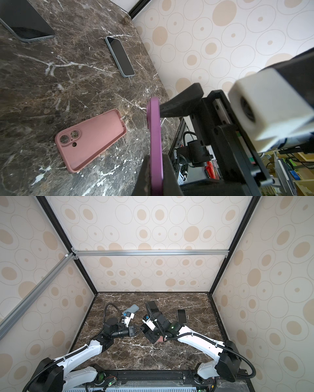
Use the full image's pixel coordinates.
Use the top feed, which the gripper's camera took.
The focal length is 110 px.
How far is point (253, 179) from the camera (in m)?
0.098
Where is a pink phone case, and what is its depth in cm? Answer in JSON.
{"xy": [95, 137], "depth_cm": 24.4}
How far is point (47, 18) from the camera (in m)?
0.255
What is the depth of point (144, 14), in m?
0.698
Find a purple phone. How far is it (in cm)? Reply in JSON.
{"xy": [153, 144], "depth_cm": 7.6}
